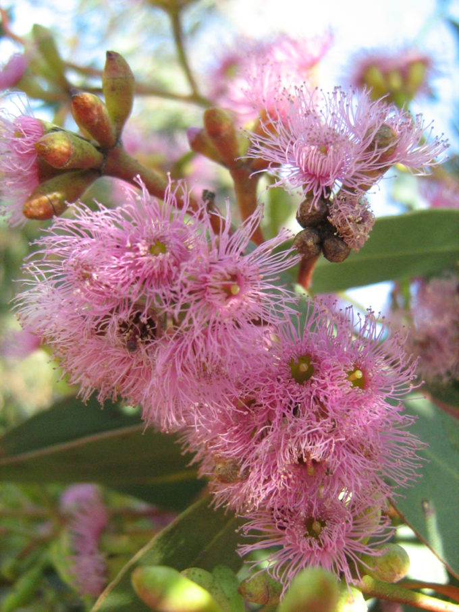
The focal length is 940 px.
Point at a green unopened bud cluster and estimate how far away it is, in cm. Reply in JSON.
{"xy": [75, 149], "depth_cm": 16.8}
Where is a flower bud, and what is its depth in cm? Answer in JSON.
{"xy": [117, 89], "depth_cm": 17.7}
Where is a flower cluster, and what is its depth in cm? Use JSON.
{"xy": [233, 369], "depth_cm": 15.6}
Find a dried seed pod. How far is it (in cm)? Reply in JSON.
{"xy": [333, 245], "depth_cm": 16.4}
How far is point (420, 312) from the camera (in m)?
0.227
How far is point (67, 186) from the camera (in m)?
0.171
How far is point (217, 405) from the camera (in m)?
0.157
